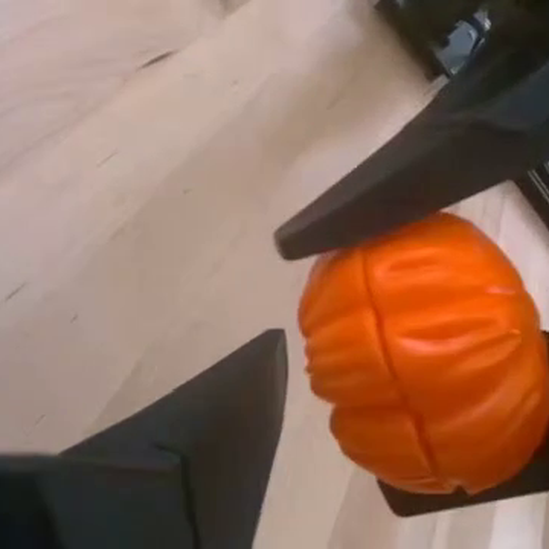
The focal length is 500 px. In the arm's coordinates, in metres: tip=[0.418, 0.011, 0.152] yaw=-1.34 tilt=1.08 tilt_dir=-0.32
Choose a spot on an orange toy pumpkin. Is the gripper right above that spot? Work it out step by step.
Orange toy pumpkin: pixel (426, 354)
Going straight down, the gripper lands at: (103, 445)
Offset right in the picture: about -0.019 m, ignoring height (the point only appears right of the landing spot because of the viewpoint)
Offset up in the picture: about -0.010 m, ignoring height (the point only appears above the landing spot because of the viewpoint)
Picture right, in the arm's axes = (cos(yaw), sin(yaw)) = (cos(-1.34), sin(-1.34)) = (0.229, -0.973)
Picture up, in the arm's axes = (-sin(yaw), cos(yaw)) = (0.973, 0.229)
Move = offset right * picture right + offset up * picture up = -0.019 * (0.229, -0.973) + (-0.010) * (0.973, 0.229) = (-0.014, 0.016) m
Goal = tip + move = (0.418, 0.011) + (-0.014, 0.016) = (0.404, 0.027) m
Distance to move = sqrt((-0.014)^2 + 0.016^2) = 0.021 m
Lined up (within 0.02 m)? 0.021 >= 0.02, so no
